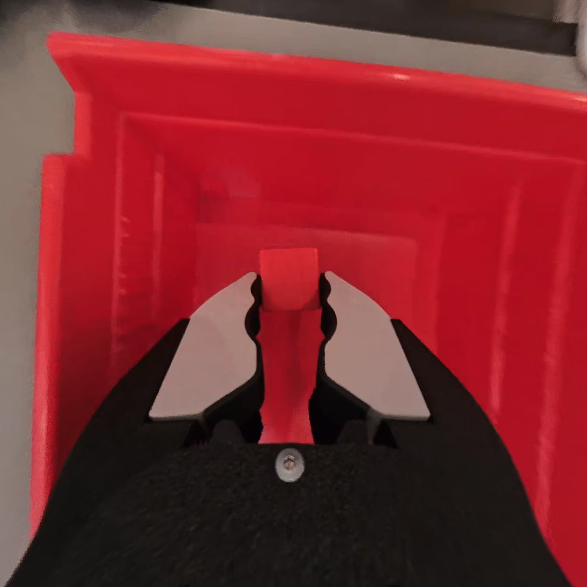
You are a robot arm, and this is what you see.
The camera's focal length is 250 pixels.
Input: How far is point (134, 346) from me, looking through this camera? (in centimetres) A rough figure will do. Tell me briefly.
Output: About 11 cm.
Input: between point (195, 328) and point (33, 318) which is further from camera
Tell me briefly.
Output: Point (33, 318) is the more distant one.
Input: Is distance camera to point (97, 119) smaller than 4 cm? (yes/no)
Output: no
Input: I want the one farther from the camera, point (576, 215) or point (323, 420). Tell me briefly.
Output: I think point (323, 420).
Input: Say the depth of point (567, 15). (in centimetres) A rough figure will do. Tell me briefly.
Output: Its depth is about 19 cm.
